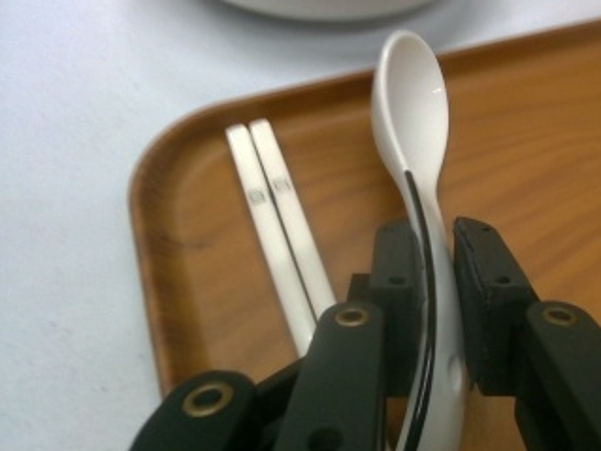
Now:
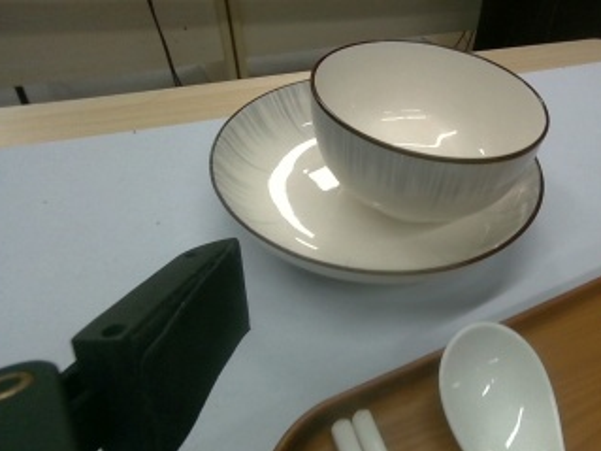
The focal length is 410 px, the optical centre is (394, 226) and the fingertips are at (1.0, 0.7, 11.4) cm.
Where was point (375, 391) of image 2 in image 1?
[278, 104]
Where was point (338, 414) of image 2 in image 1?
[233, 119]
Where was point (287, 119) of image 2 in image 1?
out of view
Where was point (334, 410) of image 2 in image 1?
[228, 114]
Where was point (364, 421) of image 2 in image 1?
[262, 130]
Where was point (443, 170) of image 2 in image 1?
out of view
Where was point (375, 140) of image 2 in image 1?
out of view
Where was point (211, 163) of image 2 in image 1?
out of view
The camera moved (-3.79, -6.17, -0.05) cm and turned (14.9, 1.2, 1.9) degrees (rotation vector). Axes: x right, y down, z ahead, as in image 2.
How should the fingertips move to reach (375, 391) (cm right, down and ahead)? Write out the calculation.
Match in image 1: (278, 104)
Lens distortion: small
With the camera's turn undone = (278, 104) rotated by (-14.9, -1.2, -1.9) degrees = (271, 217)
Shift in y = 217 - 391 = -174 px
Pixels from centre = 217 - 226 = -9 px
Depth = (focal length * move down - pixels from centre * move ahead) / shift = (410 * (-6.17) - (-9) * (-0.05)) / (-174) = (-2529.7 - 0.45) / (-174) = -2530.15 / (-174) = 14.5 cm
Right of the camera = (x - centre x) * depth / focal length = (375 - 394) * 14.5 / 410 = -0.7 cm
Down from the camera = (y - centre y) * depth / focal length = (391 - 226) * 14.5 / 410 = 5.8 cm
From the fingertips = (right, down, depth) - fingertips = (-0.7, 5.8, 14.5) - (1.0, 0.7, 11.4) = (-1.7, 5.1, 3.1) cm
If I closed now, would that point be between the fingertips? no
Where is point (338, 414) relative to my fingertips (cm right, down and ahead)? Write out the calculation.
Match in image 1: (233, 119)
Lens distortion: small
With the camera's turn undone = (233, 119) rotated by (-14.9, -1.2, -1.9) degrees = (227, 233)
Shift in y = 233 - 414 = -181 px
Pixels from centre = 233 - 226 = 7 px
Depth = (focal length * move down - pixels from centre * move ahead) / shift = (410 * (-6.17) - 7 * (-0.05)) / (-181) = (-2529.7 - (-0.35)) / (-181) = -2529.35 / (-181) = 14.0 cm
Right of the camera = (x - centre x) * depth / focal length = (338 - 394) * 14.0 / 410 = -1.9 cm
Down from the camera = (y - centre y) * depth / focal length = (414 - 226) * 14.0 / 410 = 6.4 cm
From the fingertips = (right, down, depth) - fingertips = (-1.9, 6.4, 14.0) - (1.0, 0.7, 11.4) = (-2.9, 5.7, 2.6) cm
If I closed now, would that point be between the fingertips? no
